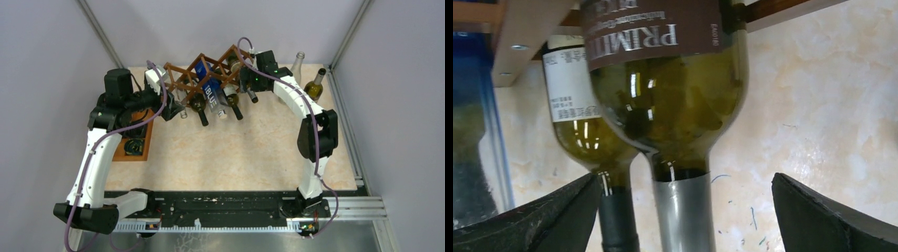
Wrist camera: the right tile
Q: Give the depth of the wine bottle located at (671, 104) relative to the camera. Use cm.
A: 11.7 cm
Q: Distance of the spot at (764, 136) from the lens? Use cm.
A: 27.8 cm
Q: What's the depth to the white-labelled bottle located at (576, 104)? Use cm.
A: 19.3 cm
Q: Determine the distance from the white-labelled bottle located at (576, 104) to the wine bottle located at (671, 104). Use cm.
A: 9.9 cm
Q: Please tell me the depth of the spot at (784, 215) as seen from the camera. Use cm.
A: 12.7 cm
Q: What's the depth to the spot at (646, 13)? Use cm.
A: 10.5 cm
